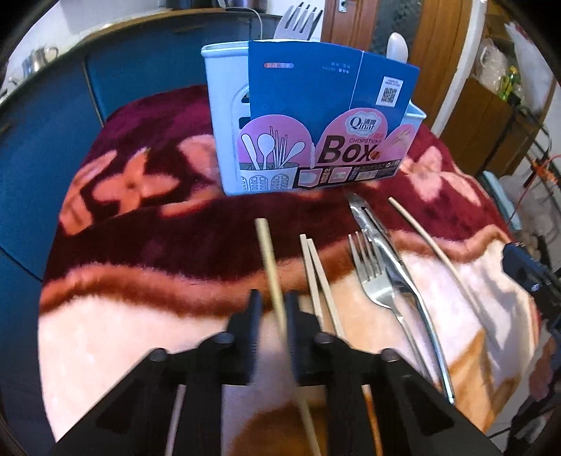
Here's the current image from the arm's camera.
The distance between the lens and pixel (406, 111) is 12.7 cm.
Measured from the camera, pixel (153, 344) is 10.5 cm away.
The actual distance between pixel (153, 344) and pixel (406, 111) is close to 24.4 cm.
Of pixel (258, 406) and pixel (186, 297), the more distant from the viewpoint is pixel (186, 297).
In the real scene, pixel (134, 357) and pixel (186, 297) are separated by 5.5 cm, point to point.
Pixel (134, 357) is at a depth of 9.8 cm.
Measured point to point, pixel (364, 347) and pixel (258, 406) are 7.1 cm apart.
